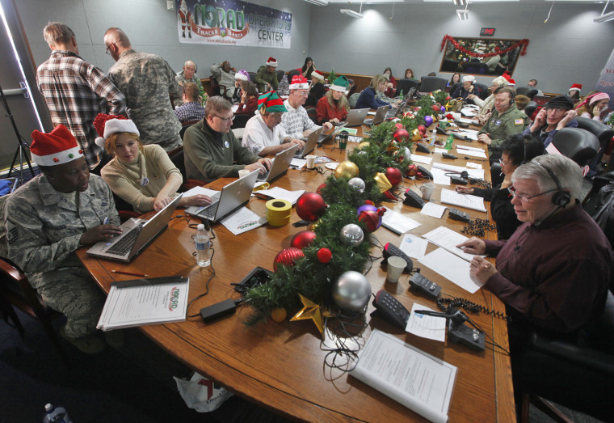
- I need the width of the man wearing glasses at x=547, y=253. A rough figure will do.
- 0.5 meters.
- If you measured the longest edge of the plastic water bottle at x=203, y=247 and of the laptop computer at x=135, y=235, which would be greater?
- The laptop computer.
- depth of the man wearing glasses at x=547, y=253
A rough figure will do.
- 1.2 meters.
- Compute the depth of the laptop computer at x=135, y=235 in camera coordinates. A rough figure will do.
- 1.4 meters.
